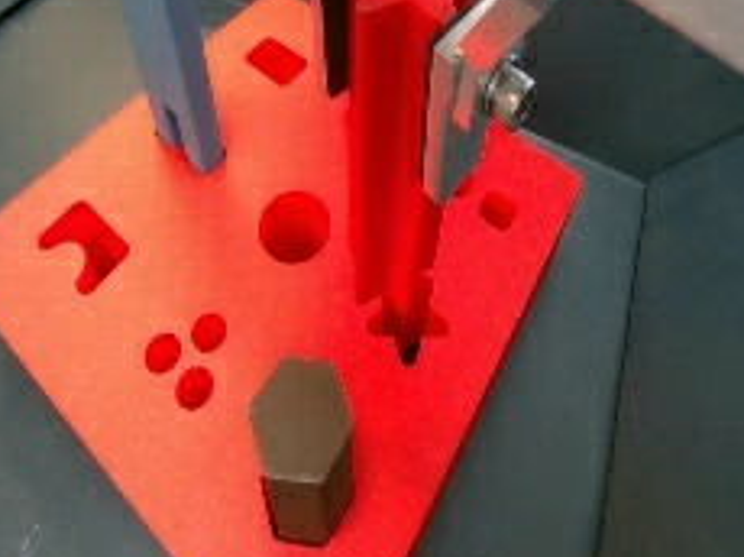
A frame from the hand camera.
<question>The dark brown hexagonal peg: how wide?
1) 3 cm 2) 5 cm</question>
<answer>1)</answer>
